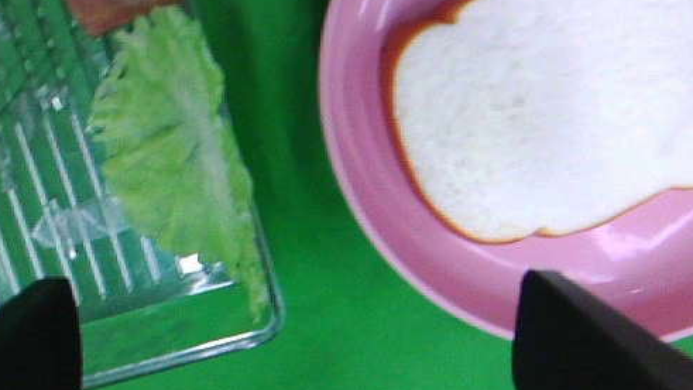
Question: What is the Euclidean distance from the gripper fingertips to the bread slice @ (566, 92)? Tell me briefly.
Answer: Around 0.179 meters to the bread slice @ (566, 92).

